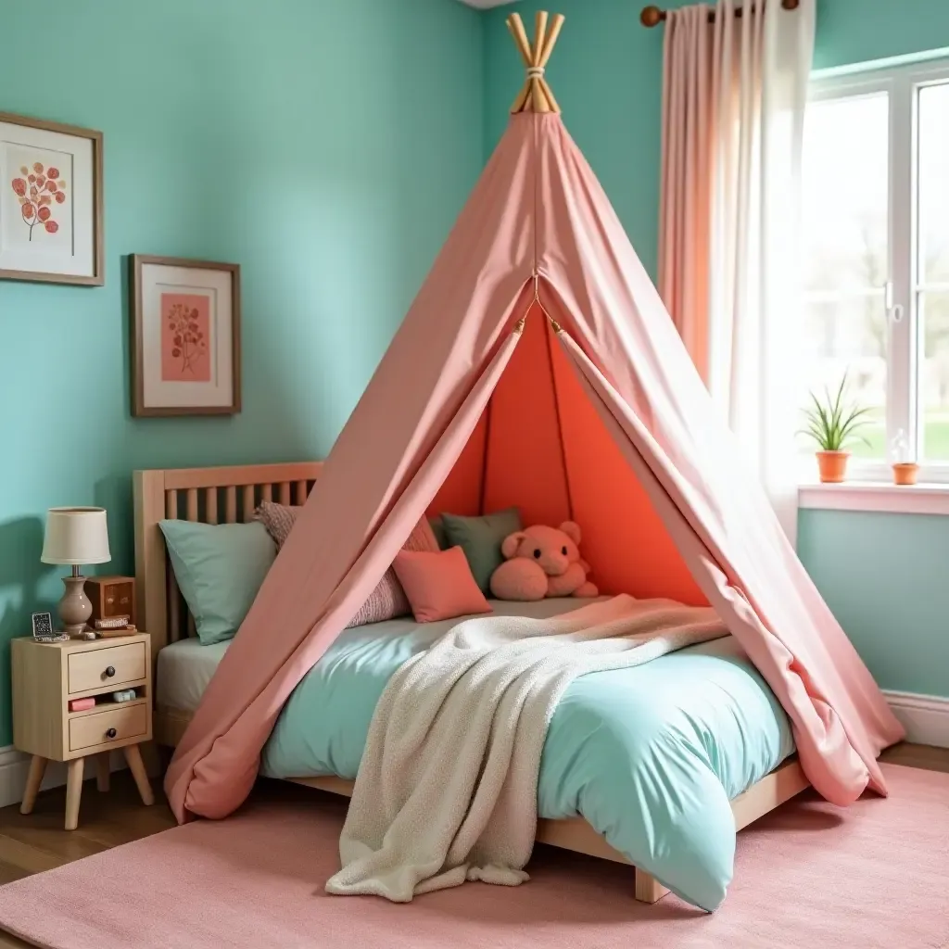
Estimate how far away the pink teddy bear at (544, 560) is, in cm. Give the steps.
Endpoints: (490, 588), (598, 589)
Real size ≈ 38.7 cm
Apparent size = √((598 - 490)² + (589 - 588)²) = 108 px
Focal length ≈ 1190 px
Depth = focal length · real size / apparent size = 1190 · 38.7 / 108 = 426.4 cm
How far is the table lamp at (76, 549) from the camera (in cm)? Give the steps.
Endpoints: (76, 506), (76, 634)
Real size ≈ 36.7 cm
Apparent size = 634 - 506 = 128 px
Depth = focal length · real size / apparent size = 1190 · 36.7 / 128 = 341.2 cm
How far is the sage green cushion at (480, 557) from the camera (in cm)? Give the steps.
Endpoints: (487, 514), (487, 596)
Real size ≈ 30.0 cm
Apparent size = 596 - 514 = 82 px
Depth = focal length · real size / apparent size = 1190 · 30.0 / 82 = 435.4 cm
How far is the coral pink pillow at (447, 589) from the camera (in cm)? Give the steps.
Endpoints: (392, 564), (491, 610)
Real size ≈ 35.9 cm
Apparent size = √((491 - 392)² + (610 - 564)²) = 109 px
Depth = focal length · real size / apparent size = 1190 · 35.9 / 109 = 391.9 cm
